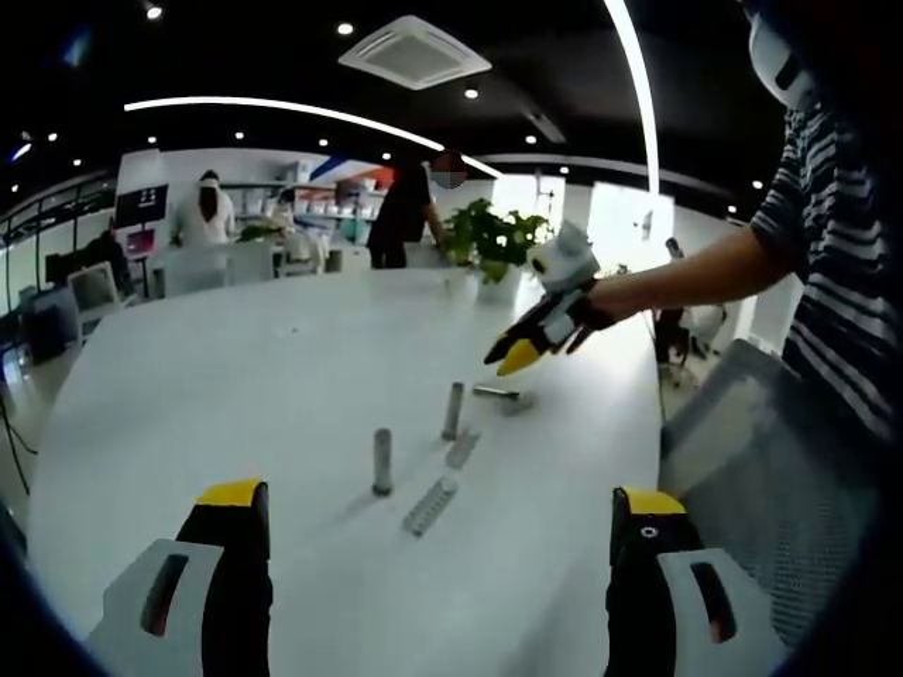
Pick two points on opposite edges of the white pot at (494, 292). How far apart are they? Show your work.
Physical span ≈ 12.3 cm
Edge pixels: (479, 282), (517, 285)
Apparent span = √((517 - 479)² + (285 - 282)²) = 38 px
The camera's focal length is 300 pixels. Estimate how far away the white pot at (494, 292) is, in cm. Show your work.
Distance = focal length · physical span / apparent span = 300 · 12.3 / 38 = 97.1 cm
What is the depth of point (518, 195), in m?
4.99
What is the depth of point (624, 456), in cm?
27.0
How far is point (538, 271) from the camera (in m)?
0.35
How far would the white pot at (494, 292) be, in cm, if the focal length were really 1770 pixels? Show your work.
Distance = focal length · physical span / apparent span = 1770 · 12.3 / 38 = 572.9 cm
